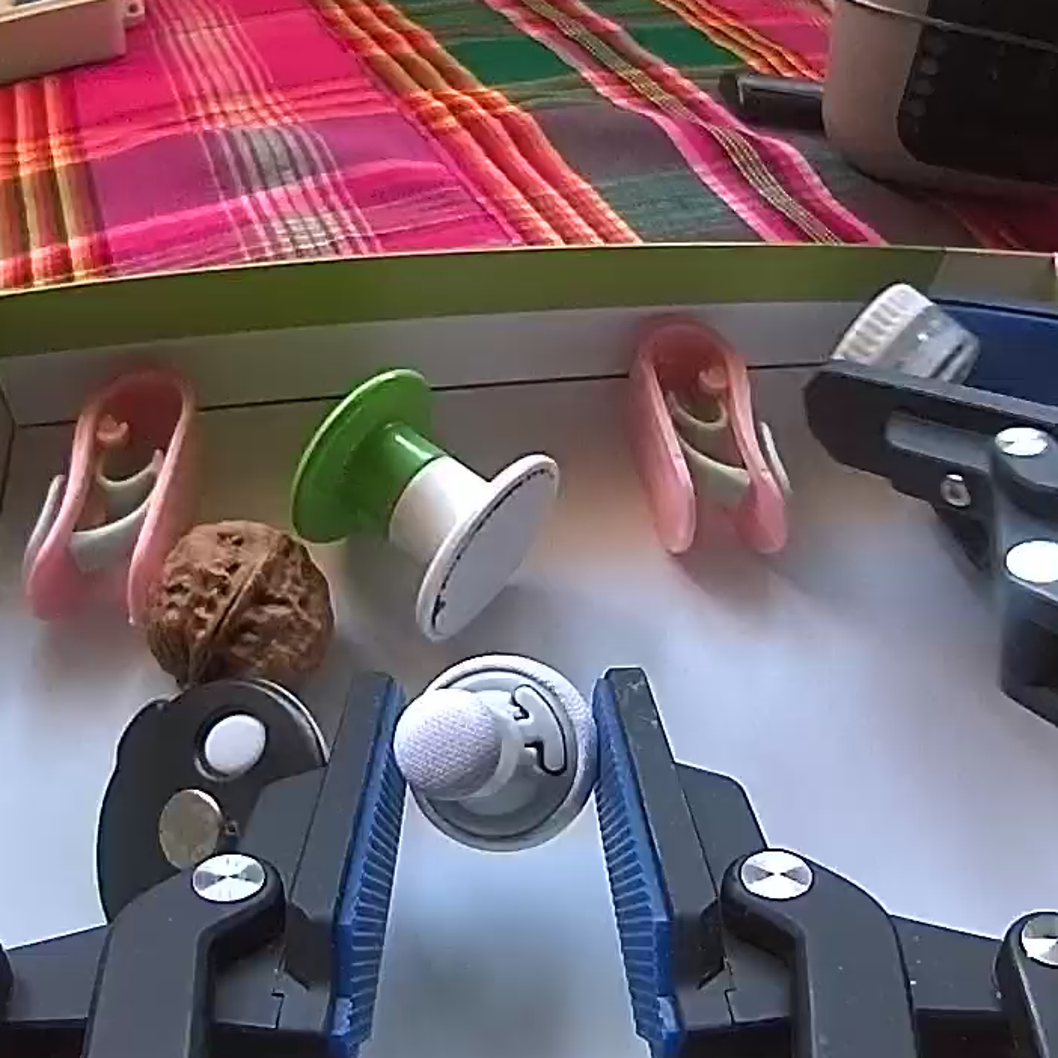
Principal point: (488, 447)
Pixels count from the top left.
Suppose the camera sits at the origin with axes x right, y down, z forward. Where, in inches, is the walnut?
(-1.4, 0.8, 5.0)
